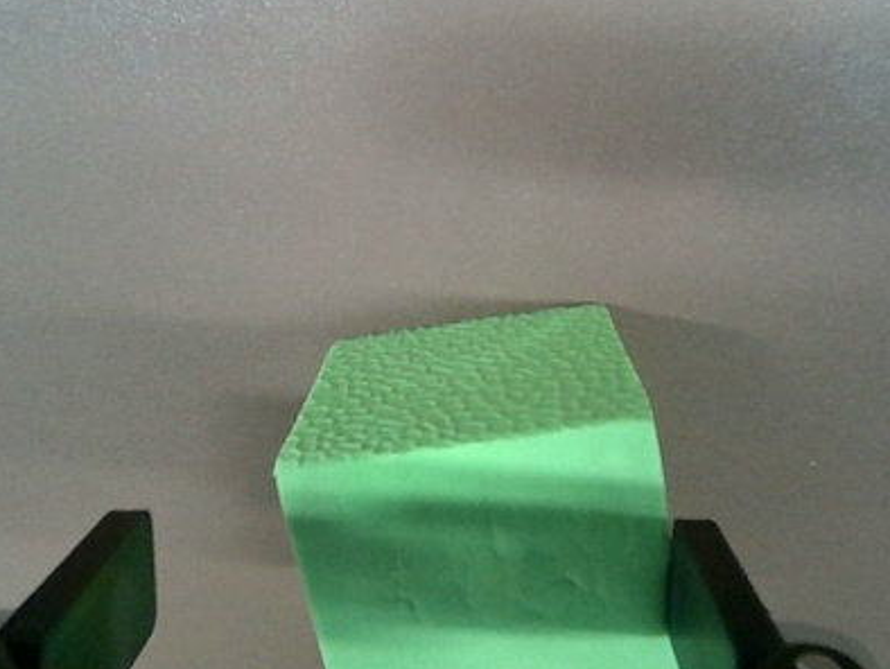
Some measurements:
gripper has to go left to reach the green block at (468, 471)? Nope
